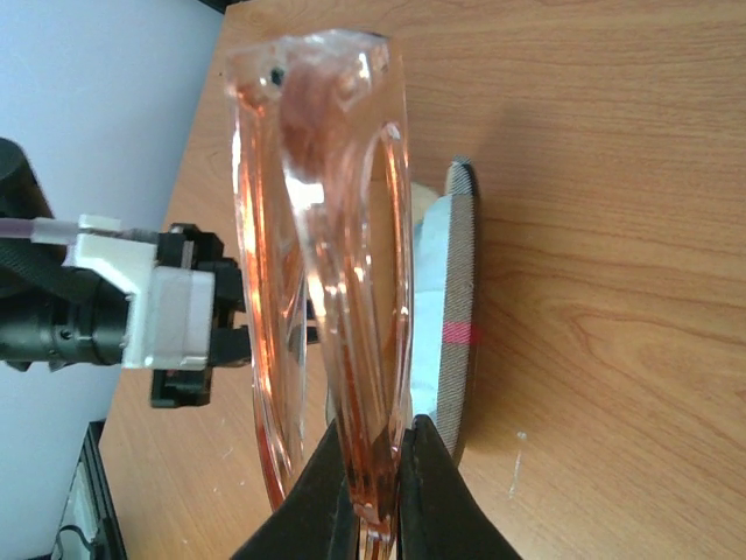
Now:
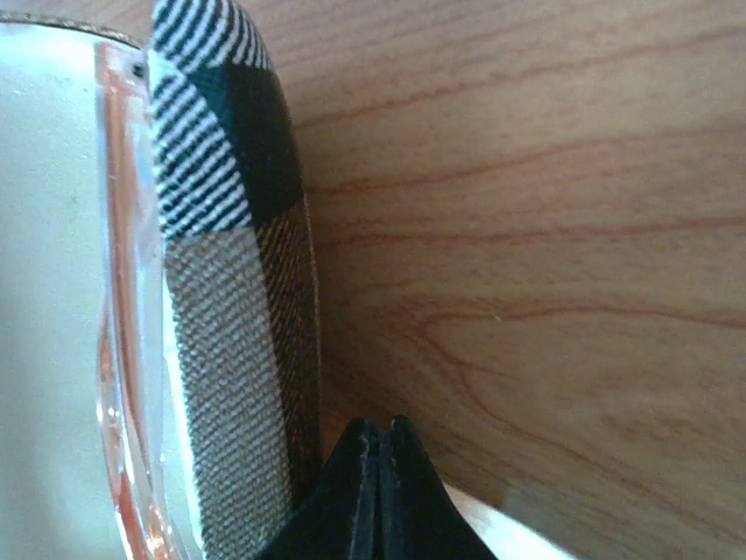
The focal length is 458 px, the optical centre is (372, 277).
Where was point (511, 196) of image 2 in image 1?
[630, 277]
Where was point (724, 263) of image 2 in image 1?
[694, 314]
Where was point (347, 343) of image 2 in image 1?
[531, 319]
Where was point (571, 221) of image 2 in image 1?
[650, 290]
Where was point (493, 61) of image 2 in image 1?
[639, 232]
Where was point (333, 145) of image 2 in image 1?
[560, 238]
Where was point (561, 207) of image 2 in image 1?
[648, 285]
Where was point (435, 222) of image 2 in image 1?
[596, 278]
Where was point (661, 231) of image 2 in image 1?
[678, 300]
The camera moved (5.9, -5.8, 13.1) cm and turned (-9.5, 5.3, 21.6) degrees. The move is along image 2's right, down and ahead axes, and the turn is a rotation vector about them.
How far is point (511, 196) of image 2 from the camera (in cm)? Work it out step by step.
In image 1: (630, 277)
Lens distortion: small
Without the rotation = (630, 277) rotated by (9.5, -5.3, -21.6) degrees = (553, 117)
Disparity in y = 117 - 196 = -79 px
Pixels from centre = 117 - 277 = -160 px
Depth = (focal length * move down - pixels from centre * move ahead) / disparity = (458 * (-5.8) - (-160) * 13.1) / (-79) = (-2656.4 - (-2096)) / (-79) = -560.4 / (-79) = 7.1 cm
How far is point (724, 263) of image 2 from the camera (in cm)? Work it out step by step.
In image 1: (694, 314)
Lens distortion: small
Without the rotation = (694, 314) rotated by (9.5, -5.3, -21.6) degrees = (619, 130)
Disparity in y = 130 - 263 = -133 px
Pixels from centre = 130 - 277 = -147 px
Depth = (focal length * move down - pixels from centre * move ahead) / disparity = (458 * (-5.8) - (-147) * 13.1) / (-133) = (-2656.4 - (-1925.7)) / (-133) = -730.7 / (-133) = 5.5 cm
